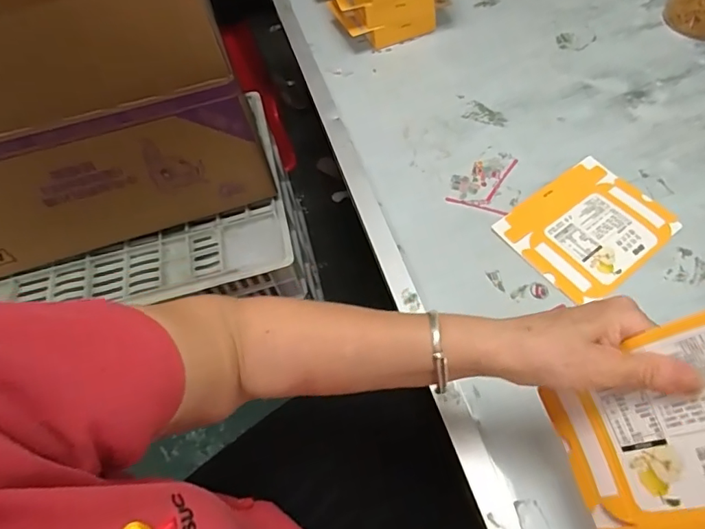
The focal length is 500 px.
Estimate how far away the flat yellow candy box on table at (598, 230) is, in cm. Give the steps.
Edge pixels: (545, 280), (638, 188)
True size ≈ 14.7 cm
Size in the image = sqrt((638 - 545)^2 + (280 - 188)^2) = 131 px
Distance from the camera = focal length * true size / size in the image = 500 * 14.7 / 131 = 56.1 cm
